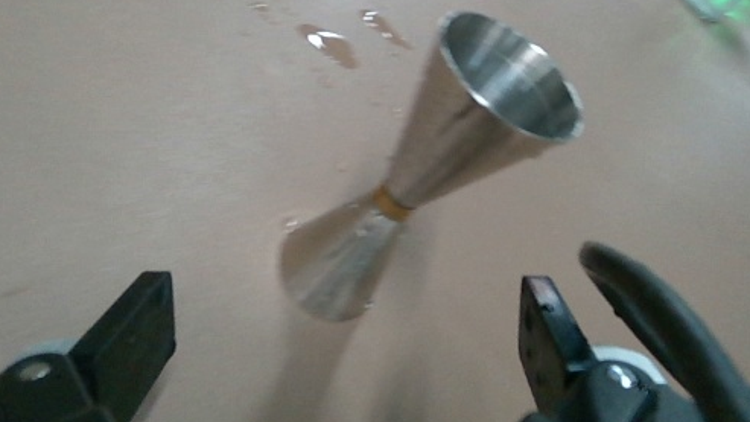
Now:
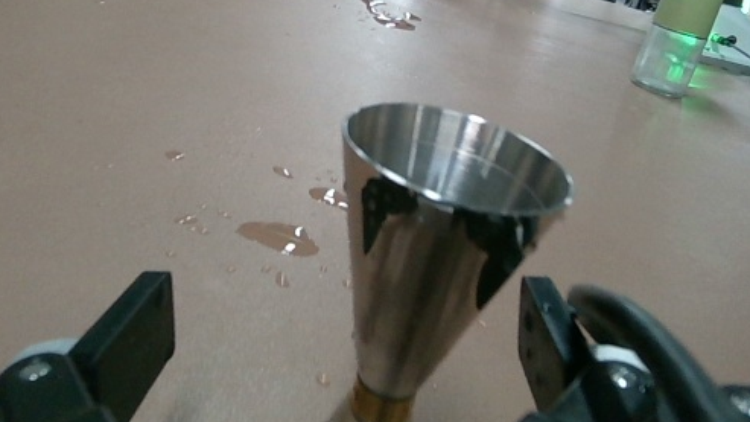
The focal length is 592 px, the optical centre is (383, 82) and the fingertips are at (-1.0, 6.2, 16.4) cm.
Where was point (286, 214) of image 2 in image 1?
[339, 26]
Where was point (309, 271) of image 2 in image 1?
[348, 81]
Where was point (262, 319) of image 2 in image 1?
[305, 108]
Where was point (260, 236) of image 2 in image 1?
[315, 40]
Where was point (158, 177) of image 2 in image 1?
out of view
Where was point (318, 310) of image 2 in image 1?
[350, 114]
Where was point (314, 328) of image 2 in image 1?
[344, 127]
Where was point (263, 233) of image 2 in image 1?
[318, 38]
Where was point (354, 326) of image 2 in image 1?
[394, 152]
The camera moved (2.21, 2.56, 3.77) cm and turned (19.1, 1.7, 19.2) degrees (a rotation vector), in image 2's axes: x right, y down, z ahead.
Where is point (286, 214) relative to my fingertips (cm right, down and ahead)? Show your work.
Same point in image 1: (339, 26)
Lens distortion: small
Corrected for the turn = (339, 26) rotated by (-19.1, -1.7, -19.2) degrees = (337, 244)
Shift in x = 337 - 286 = 51 px
Pixels from centre = 337 - 383 = -46 px
Depth = (focal length * move right - pixels from centre * move ahead) / shift = (592 * 2.21 - (-46) * 3.77) / 51 = (1308.32 - (-173.42)) / 51 = 1481.74 / 51 = 29.1 cm
Right of the camera = (x - centre x) * depth / focal length = (286 - 383) * 29.1 / 592 = -4.8 cm
Down from the camera = (y - centre y) * depth / focal length = (214 - 82) * 29.1 / 592 = 6.5 cm
From the fingertips = (right, down, depth) - fingertips = (-4.8, 6.5, 29.1) - (-1.0, 6.2, 16.4) = (-3.8, 0.3, 12.7) cm
Would closing now pinch that exact spot? no
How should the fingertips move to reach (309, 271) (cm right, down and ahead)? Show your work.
Same point in image 1: (348, 81)
Lens distortion: small
Corrected for the turn = (348, 81) rotated by (-19.1, -1.7, -19.2) degrees = (364, 298)
Shift in x = 364 - 309 = 55 px
Pixels from centre = 364 - 383 = -19 px
Depth = (focal length * move right - pixels from centre * move ahead) / shift = (592 * 2.21 - (-19) * 3.77) / 55 = (1308.32 - (-71.63)) / 55 = 1379.95 / 55 = 25.1 cm
Right of the camera = (x - centre x) * depth / focal length = (309 - 383) * 25.1 / 592 = -3.1 cm
Down from the camera = (y - centre y) * depth / focal length = (271 - 82) * 25.1 / 592 = 8.0 cm
From the fingertips = (right, down, depth) - fingertips = (-3.1, 8.0, 25.1) - (-1.0, 6.2, 16.4) = (-2.1, 1.8, 8.7) cm
Would closing now pinch that exact spot? no
